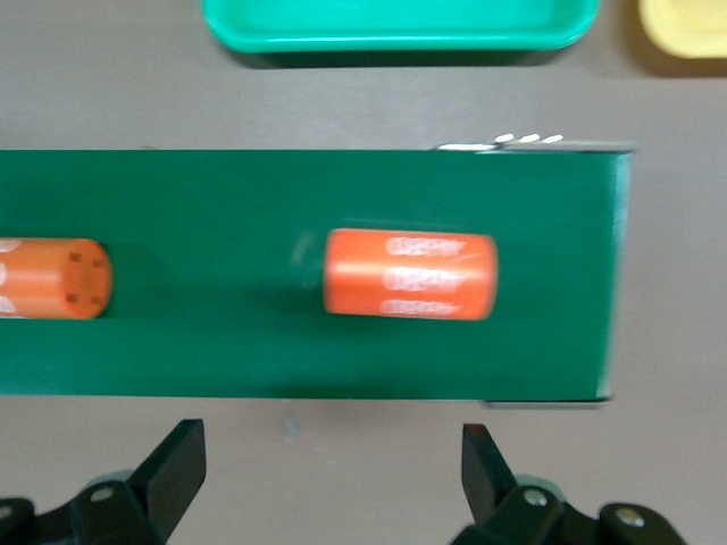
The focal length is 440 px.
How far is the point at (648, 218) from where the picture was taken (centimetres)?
32.0
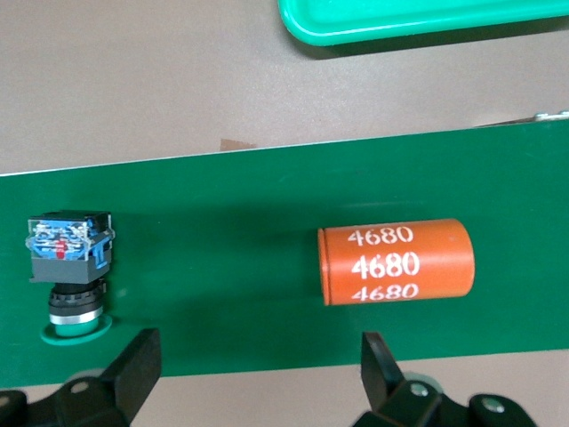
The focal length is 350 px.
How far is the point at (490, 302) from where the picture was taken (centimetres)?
22.1
